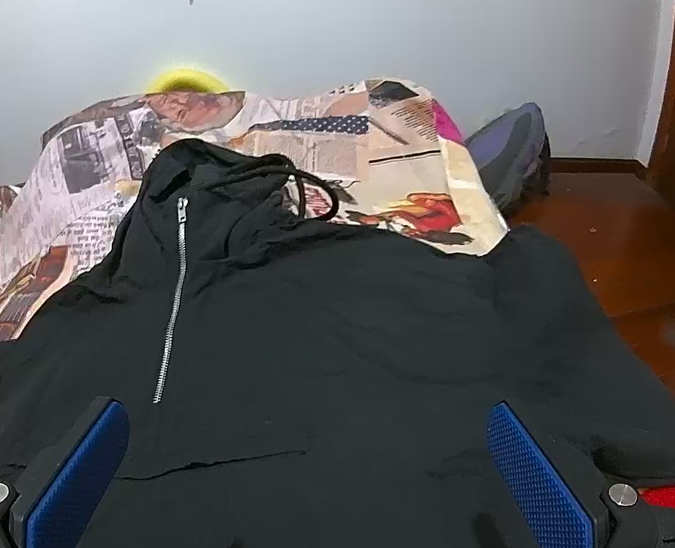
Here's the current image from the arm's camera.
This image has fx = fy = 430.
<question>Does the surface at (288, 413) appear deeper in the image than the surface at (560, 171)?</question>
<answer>no</answer>
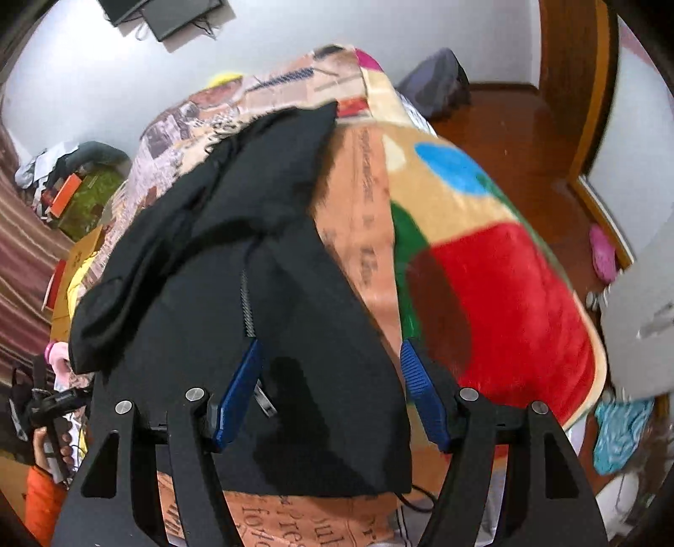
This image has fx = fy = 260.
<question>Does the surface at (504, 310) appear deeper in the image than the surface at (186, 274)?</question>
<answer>no</answer>
